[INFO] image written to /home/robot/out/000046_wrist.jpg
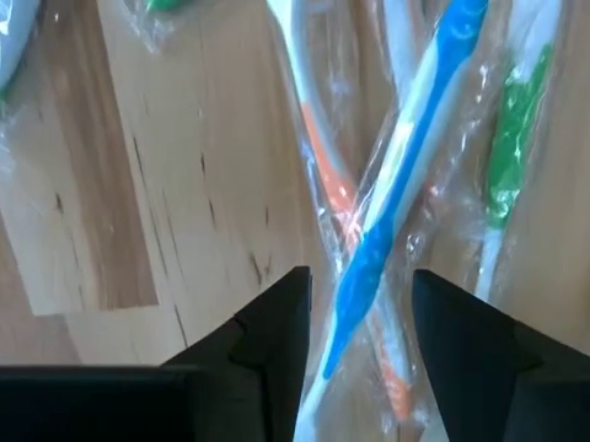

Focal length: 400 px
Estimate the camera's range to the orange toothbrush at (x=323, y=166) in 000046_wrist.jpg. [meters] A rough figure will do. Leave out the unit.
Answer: 0.12
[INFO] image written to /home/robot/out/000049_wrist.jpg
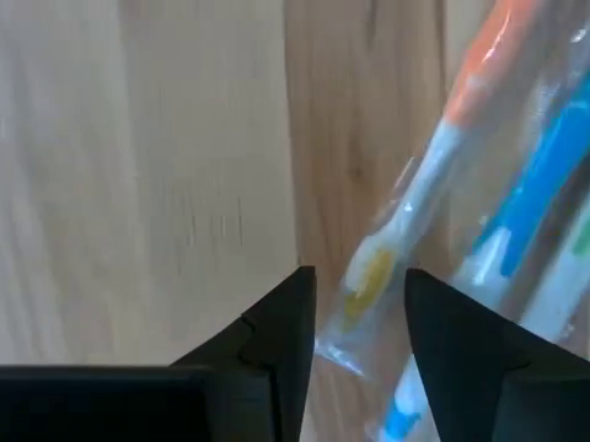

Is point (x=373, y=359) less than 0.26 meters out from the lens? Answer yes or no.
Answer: yes
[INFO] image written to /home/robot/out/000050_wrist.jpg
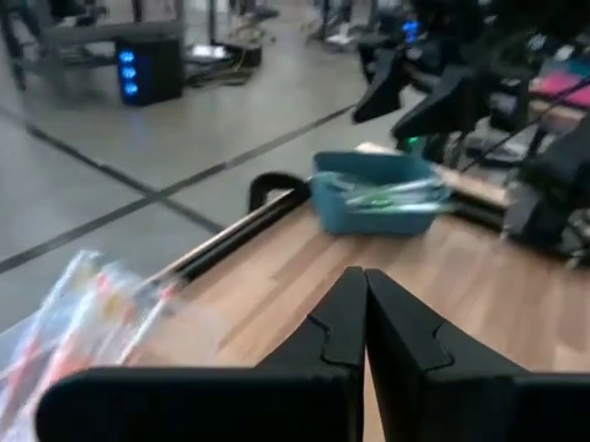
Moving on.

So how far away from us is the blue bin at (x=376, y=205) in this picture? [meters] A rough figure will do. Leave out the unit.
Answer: 0.60
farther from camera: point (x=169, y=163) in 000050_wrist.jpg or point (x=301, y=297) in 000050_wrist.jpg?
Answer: point (x=169, y=163) in 000050_wrist.jpg
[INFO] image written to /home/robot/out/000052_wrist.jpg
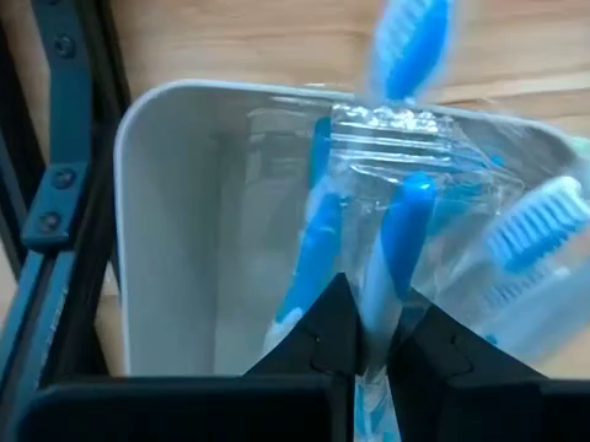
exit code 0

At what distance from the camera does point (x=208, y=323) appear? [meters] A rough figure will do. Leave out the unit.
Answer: 0.21
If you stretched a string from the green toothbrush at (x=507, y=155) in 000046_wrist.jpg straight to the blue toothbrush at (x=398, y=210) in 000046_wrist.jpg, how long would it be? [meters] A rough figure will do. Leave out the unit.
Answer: 0.05
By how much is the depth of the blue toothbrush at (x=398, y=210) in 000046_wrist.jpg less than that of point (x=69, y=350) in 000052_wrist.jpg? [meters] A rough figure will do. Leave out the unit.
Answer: 0.02
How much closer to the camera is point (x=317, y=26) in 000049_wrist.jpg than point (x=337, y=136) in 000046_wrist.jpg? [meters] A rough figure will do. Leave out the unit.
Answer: 0.02
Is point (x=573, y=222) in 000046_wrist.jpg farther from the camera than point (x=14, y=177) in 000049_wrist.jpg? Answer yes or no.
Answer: yes
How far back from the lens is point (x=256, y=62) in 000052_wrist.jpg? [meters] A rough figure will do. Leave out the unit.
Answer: 0.18
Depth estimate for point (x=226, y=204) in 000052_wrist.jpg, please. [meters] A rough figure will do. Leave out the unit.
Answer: 0.20
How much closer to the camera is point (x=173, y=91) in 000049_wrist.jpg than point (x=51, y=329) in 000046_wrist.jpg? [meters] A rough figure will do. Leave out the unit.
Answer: 0.04
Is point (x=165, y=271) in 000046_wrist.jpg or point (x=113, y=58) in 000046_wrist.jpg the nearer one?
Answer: point (x=113, y=58) in 000046_wrist.jpg
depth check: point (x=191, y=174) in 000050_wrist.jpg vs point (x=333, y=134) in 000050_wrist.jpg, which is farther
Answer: point (x=333, y=134) in 000050_wrist.jpg
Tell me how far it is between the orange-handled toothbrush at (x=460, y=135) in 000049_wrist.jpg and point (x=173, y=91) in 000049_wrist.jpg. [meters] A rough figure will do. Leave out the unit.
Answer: 0.08
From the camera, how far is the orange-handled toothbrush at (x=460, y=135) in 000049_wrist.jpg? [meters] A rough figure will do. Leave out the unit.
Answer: 0.11
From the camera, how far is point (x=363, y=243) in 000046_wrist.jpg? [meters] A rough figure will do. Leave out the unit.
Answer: 0.12
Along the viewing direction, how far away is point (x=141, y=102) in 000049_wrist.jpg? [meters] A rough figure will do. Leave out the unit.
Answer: 0.11
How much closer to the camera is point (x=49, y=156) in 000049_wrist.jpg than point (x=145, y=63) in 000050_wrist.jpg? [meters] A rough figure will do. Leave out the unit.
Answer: 3.12
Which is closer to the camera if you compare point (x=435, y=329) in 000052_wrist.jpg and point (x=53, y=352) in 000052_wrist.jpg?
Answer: point (x=435, y=329) in 000052_wrist.jpg
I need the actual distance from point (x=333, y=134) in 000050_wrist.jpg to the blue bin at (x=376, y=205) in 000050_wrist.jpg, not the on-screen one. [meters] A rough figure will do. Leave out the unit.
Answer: 2.74
